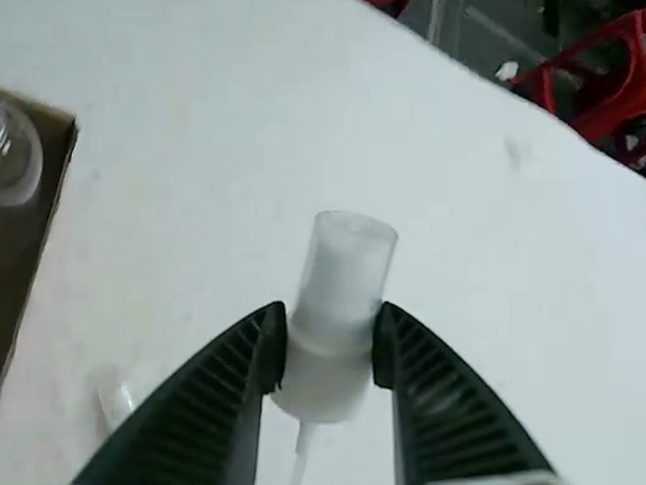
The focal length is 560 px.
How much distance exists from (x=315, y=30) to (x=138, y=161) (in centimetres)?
17.2

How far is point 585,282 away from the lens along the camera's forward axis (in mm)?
452

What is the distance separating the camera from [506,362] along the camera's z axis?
38.9 centimetres

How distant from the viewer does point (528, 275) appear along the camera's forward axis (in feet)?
1.402

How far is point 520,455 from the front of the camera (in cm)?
8.7

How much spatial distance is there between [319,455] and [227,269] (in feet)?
0.383

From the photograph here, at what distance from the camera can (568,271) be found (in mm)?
448

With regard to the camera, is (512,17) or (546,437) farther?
(512,17)

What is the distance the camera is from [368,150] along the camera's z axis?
398 millimetres

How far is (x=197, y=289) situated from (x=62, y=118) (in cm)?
11.6

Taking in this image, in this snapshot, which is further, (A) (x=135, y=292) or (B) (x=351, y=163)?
(B) (x=351, y=163)

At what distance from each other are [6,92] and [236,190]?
5.03 inches

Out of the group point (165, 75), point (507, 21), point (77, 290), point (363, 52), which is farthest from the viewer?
point (507, 21)

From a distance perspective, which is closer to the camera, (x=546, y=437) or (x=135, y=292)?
(x=135, y=292)

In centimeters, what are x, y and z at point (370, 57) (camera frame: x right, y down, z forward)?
(3.6, -14.0, 42.8)

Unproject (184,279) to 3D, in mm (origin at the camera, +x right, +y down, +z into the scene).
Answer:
(-76, 21, 313)

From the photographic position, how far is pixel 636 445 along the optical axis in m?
0.417

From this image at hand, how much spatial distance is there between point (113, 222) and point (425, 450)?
0.258 m

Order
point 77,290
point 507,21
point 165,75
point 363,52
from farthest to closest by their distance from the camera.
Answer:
point 507,21, point 363,52, point 165,75, point 77,290

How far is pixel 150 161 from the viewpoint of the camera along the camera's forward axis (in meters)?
0.329

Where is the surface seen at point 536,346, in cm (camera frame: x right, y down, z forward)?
(15.9, 7.8, 40.6)

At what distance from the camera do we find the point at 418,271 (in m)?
0.383

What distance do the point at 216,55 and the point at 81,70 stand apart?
0.082 m
